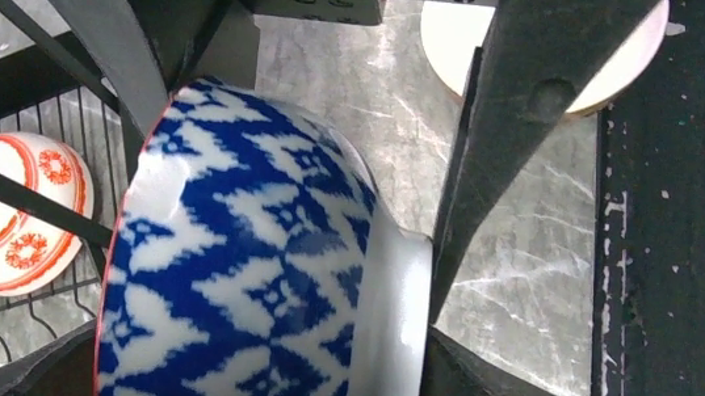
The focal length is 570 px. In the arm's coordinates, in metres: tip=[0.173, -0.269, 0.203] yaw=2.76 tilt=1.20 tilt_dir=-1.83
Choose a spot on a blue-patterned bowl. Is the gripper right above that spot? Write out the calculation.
Blue-patterned bowl: pixel (260, 336)
Where the gripper would land: (261, 326)
Offset right in the image ≈ 0.017 m
Offset up in the image ≈ -0.011 m
Image right, in the arm's axes = (cos(yaw), sin(yaw)) = (cos(2.76), sin(2.76)) = (-0.928, 0.372)
Image up, in the arm's axes = (-sin(yaw), cos(yaw)) = (-0.372, -0.928)
Move = offset right * image right + offset up * image up = 0.017 * (-0.928, 0.372) + (-0.011) * (-0.372, -0.928) = (-0.012, 0.017) m
New position = tip + move = (0.173, -0.269) + (-0.012, 0.017) = (0.161, -0.252) m
Length of the move = sqrt((-0.012)^2 + 0.017^2) = 0.021 m
Lined up (within 0.02 m)? 0.021 >= 0.02, so no
